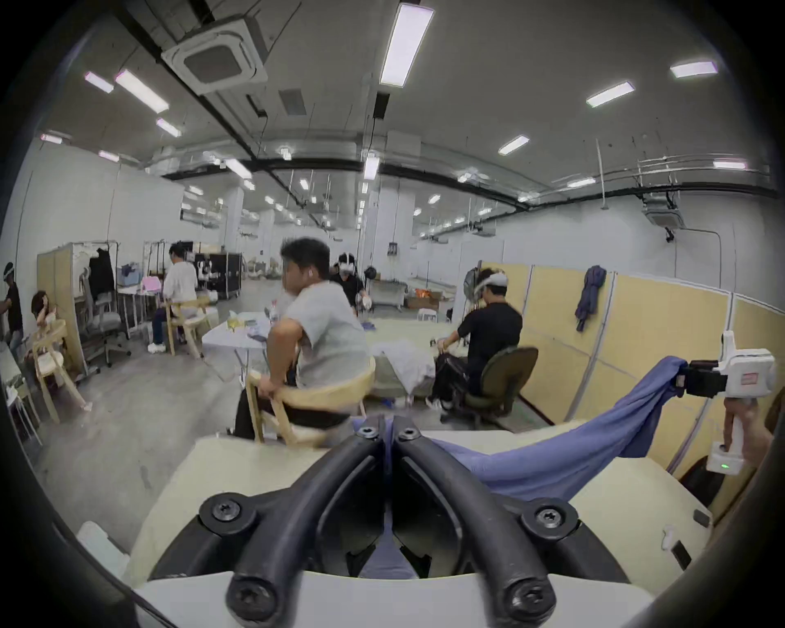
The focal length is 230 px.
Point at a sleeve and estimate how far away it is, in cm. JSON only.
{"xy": [312, 315], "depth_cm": 73.6}
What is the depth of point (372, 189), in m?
6.08
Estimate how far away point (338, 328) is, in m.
0.86
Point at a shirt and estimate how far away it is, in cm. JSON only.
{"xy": [333, 347], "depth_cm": 85.1}
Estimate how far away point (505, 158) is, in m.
5.72
